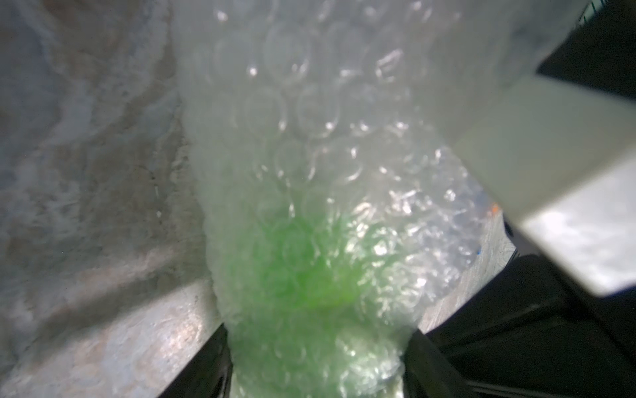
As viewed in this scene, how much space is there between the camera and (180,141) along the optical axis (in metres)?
0.090

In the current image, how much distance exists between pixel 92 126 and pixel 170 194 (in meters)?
0.031

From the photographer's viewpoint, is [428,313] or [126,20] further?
[428,313]

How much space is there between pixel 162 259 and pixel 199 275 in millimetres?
18

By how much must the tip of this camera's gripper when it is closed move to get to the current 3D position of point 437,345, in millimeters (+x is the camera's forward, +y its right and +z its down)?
(10, 58, 14)

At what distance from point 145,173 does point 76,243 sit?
3.1cm

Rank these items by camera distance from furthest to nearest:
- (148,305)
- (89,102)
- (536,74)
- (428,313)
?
(428,313) → (148,305) → (89,102) → (536,74)

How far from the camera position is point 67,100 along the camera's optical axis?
71 mm

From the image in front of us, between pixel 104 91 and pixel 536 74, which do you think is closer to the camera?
pixel 536 74

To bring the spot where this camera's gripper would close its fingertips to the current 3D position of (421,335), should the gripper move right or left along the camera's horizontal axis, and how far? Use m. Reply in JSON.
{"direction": "right", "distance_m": 0.039}

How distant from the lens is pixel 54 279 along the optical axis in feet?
0.251

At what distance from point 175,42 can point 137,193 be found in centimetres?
5.4

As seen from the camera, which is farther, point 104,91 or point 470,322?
point 470,322

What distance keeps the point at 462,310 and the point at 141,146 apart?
0.152 m

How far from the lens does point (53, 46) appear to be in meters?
0.067

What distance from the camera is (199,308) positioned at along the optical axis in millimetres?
108

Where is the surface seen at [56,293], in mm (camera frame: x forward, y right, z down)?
(77, -90, 30)

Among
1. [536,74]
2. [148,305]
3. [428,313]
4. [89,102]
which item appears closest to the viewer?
[536,74]

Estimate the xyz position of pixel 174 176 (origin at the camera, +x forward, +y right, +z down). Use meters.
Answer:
(0.091, -0.057, -0.009)

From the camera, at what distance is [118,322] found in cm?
8.9

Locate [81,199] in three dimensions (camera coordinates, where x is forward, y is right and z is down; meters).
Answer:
(0.077, -0.081, 0.000)

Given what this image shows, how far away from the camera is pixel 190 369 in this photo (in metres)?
0.068

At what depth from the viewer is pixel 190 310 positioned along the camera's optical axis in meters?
0.105

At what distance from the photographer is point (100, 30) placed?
0.235 ft

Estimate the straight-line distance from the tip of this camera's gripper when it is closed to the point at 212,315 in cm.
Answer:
5.5

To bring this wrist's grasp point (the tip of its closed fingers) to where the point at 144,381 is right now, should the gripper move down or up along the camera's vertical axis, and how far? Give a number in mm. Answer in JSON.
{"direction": "down", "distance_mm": 25}

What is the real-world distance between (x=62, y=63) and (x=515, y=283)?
0.590ft
